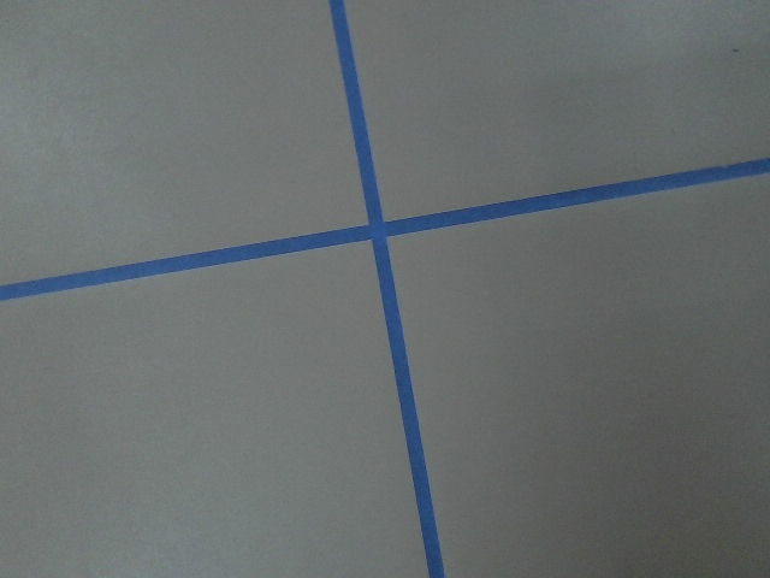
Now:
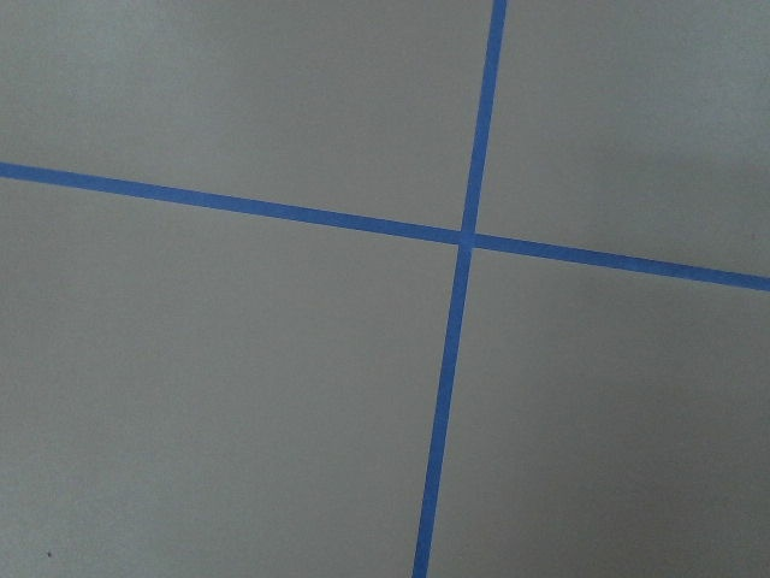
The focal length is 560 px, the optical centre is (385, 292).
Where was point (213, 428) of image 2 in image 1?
[187, 497]
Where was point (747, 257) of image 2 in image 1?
[674, 154]
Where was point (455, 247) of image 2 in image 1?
[369, 242]
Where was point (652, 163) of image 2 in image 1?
[543, 91]
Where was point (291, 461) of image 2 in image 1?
[274, 507]
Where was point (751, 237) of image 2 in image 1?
[671, 133]
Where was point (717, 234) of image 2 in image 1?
[634, 141]
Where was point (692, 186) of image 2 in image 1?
[592, 100]
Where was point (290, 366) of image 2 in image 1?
[243, 413]
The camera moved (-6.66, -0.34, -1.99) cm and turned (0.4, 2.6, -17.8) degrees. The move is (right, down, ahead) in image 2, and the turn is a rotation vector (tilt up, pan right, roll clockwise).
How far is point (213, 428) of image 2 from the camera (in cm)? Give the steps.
In image 1: (187, 497)
Lens distortion: small
With the camera's turn undone = (187, 497) rotated by (-0.4, -2.6, 17.8) degrees = (102, 430)
Shift in x = 102 - 213 = -111 px
Pixels from centre = 102 - 385 = -283 px
Depth = (focal length * move right - pixels from centre * move ahead) / shift = (560 * (-6.66) - (-283) * (-1.99)) / (-111) = (-3729.6 - 563.17) / (-111) = -4292.77 / (-111) = 38.7 cm
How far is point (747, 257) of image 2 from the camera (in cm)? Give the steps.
In image 1: (674, 154)
Lens distortion: small
With the camera's turn undone = (674, 154) rotated by (-0.4, -2.6, 17.8) degrees = (669, 250)
Shift in x = 669 - 747 = -78 px
Pixels from centre = 669 - 385 = 284 px
Depth = (focal length * move right - pixels from centre * move ahead) / shift = (560 * (-6.66) - 284 * (-1.99)) / (-78) = (-3729.6 - (-565.16)) / (-78) = -3164.44 / (-78) = 40.6 cm
